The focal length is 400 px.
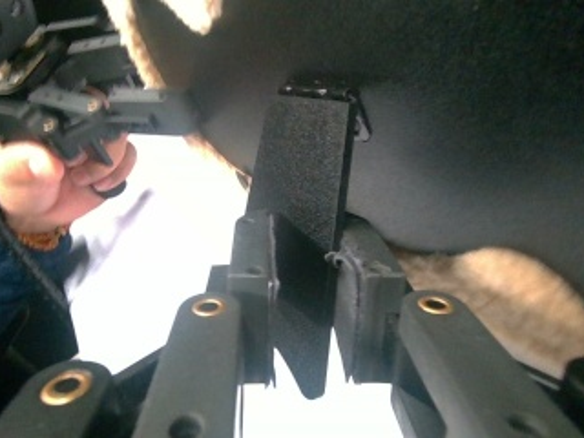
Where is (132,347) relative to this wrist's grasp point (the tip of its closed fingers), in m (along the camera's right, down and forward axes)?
(-0.094, 0.066, 0.111)

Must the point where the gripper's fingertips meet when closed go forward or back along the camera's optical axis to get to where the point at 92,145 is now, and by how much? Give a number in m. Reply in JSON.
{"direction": "forward", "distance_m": 0.091}

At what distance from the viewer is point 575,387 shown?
57 mm

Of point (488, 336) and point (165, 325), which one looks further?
point (165, 325)

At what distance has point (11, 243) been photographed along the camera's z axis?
276 mm

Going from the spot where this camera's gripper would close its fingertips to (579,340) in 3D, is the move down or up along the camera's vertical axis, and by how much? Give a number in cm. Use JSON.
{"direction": "down", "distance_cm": 2.1}

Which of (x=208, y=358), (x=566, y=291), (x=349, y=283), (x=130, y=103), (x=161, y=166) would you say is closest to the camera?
(x=208, y=358)

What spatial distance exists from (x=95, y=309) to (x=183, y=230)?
92 millimetres

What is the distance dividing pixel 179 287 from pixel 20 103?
0.13 m

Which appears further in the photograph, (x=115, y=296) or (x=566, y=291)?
(x=115, y=296)

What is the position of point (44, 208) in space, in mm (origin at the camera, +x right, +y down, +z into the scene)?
(-172, -7, 263)

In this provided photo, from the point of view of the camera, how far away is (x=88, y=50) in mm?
217

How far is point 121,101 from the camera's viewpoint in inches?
7.14

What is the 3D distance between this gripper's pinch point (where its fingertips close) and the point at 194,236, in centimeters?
14.3

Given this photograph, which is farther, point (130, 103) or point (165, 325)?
point (165, 325)

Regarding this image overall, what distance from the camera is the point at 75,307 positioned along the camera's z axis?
0.29 meters

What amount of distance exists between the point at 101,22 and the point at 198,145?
100mm

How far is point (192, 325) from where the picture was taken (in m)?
0.06

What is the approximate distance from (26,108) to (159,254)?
11.4cm

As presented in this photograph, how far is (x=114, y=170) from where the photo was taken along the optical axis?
267 mm

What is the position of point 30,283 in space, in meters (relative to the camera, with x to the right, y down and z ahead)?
(-0.221, 0.055, 0.317)

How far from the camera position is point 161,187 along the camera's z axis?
0.31 metres

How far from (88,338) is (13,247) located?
0.303 feet

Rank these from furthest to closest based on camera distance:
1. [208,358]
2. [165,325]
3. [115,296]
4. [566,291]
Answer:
[115,296], [165,325], [566,291], [208,358]

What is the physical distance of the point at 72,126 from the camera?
186 millimetres

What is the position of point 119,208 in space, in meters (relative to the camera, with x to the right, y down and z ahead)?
(-0.151, -0.009, 0.337)

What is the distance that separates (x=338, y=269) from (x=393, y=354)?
21 millimetres
